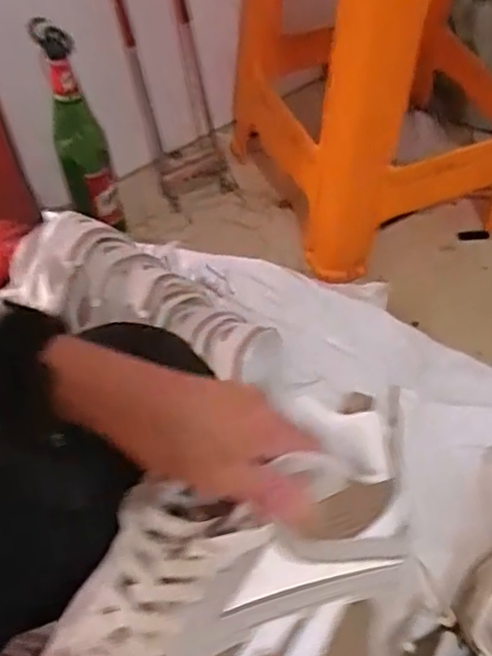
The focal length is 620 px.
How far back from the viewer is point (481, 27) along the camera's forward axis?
3.904ft

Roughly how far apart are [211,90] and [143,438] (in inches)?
42.02

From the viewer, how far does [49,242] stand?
2.193 feet

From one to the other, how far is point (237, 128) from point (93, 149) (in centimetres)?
40.8

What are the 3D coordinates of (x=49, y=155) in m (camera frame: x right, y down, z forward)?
(-0.352, -0.293, 1.269)

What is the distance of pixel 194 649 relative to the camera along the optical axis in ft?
0.830

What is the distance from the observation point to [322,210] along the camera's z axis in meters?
0.987

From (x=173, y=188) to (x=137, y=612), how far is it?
33.33 inches

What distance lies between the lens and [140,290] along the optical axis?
645mm

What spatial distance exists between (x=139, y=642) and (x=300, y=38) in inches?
39.88

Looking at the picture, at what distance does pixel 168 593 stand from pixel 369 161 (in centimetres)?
76.4

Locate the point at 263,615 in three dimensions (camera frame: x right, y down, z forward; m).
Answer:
(0.008, 0.129, 0.260)

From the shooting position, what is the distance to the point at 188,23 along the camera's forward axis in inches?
42.86

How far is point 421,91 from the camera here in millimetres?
1233

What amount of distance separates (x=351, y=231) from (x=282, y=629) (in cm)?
78.7

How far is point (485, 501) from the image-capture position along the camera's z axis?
2.247 feet

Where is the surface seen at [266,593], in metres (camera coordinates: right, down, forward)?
(0.009, 0.120, 0.264)

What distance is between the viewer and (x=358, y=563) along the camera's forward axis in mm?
280
